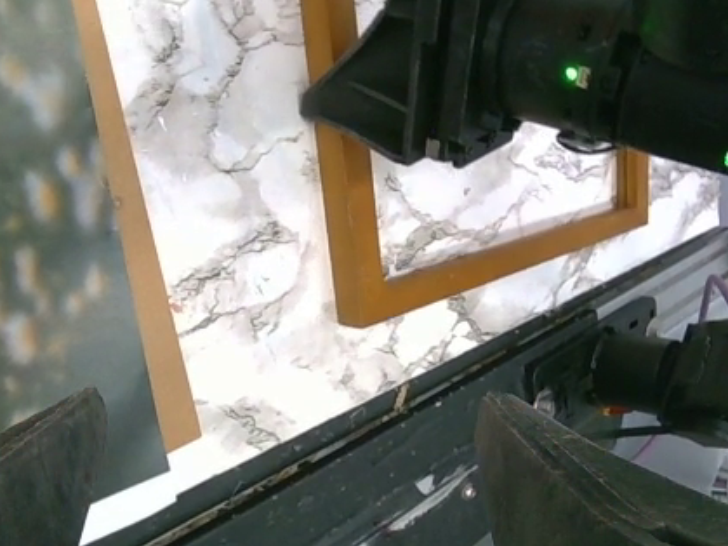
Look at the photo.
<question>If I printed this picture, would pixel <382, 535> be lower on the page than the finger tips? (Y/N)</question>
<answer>Y.</answer>
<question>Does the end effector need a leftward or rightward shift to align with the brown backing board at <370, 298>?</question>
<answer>Right.</answer>
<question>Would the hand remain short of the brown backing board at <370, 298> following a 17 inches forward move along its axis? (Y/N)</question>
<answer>N.</answer>
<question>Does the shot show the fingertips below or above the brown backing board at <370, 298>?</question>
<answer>Below.</answer>
